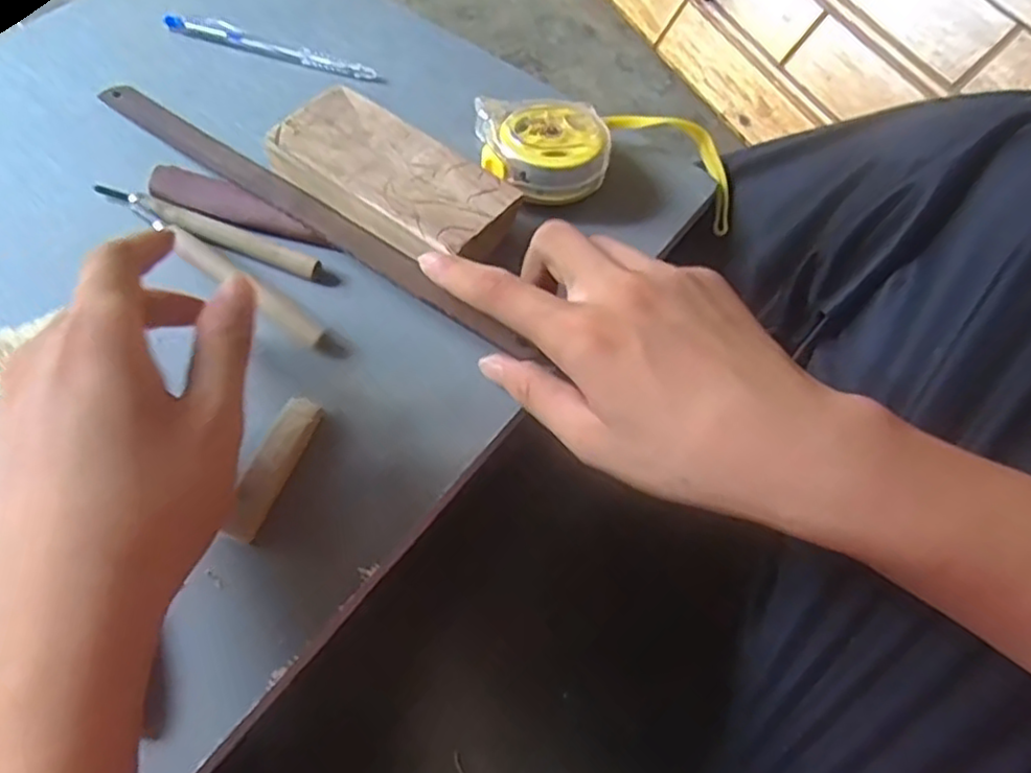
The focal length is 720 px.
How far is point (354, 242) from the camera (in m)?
0.37
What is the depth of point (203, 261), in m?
0.35
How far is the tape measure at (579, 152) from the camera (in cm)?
40.4
